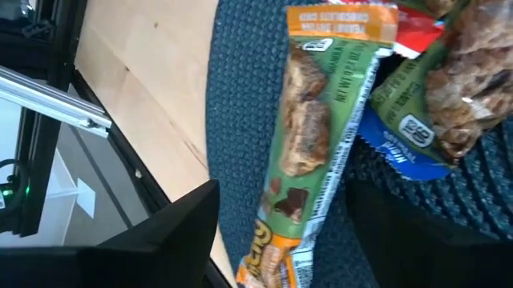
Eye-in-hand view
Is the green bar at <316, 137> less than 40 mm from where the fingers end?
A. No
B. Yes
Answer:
B
